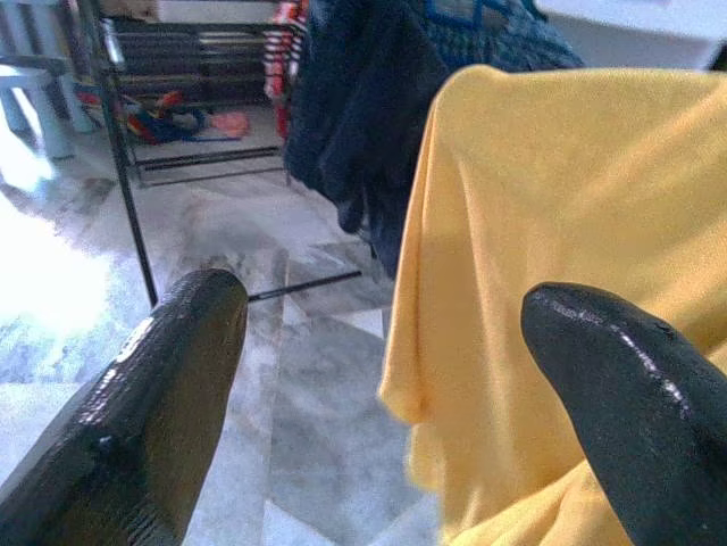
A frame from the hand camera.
[request] Depth check: is point <219, 430> in front of point <318, 295> from the camera's point of view? Yes or no?
[reply] Yes.
[request] Tell me the distance from the viewpoint to point <406, 414>. (in centimetres) Reply in plain English.
[reply] It's 30.1 centimetres away.
[request] From the viewpoint of this shot, is point <343, 191> under 120 centimetres away? Yes or no?
[reply] Yes.
[request] How much distance separates the camera from point <311, 478>, in centimetres? Reply in plain English.
[reply] 81.2 centimetres from the camera.
[request] Which one's further back, point <52, 316> or point <588, 365>? Reply in plain English.
[reply] Point <52, 316> is the more distant one.
